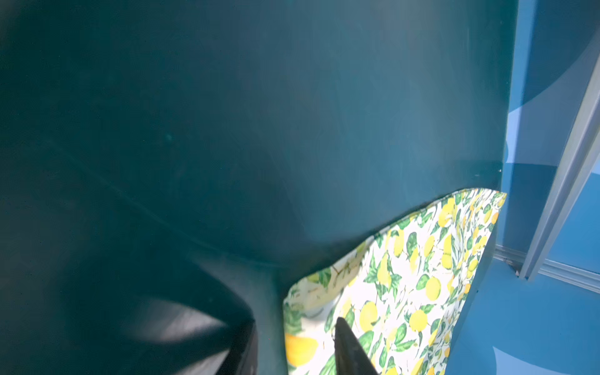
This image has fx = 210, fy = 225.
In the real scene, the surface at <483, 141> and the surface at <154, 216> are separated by 35cm, point to point.
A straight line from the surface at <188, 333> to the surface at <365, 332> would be 12cm long.
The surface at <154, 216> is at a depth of 6cm.
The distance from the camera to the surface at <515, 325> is 58cm.
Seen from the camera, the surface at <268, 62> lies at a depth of 7cm.
